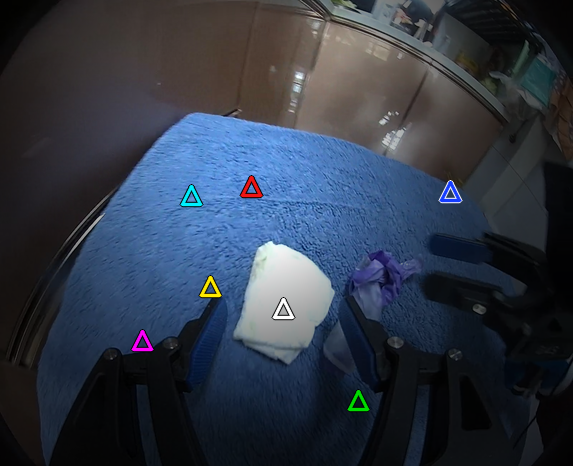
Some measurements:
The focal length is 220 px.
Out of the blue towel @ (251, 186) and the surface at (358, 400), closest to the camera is the surface at (358, 400).
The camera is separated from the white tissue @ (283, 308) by 0.120 m.
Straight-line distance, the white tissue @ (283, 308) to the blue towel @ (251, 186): 0.112 m.
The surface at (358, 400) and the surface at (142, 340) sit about 0.135 m from each other.
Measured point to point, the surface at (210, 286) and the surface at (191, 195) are 0.082 m apart.
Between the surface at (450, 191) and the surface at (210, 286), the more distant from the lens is the surface at (450, 191).
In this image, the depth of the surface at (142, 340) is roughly 0.098 m.
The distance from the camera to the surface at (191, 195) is 0.167 m.
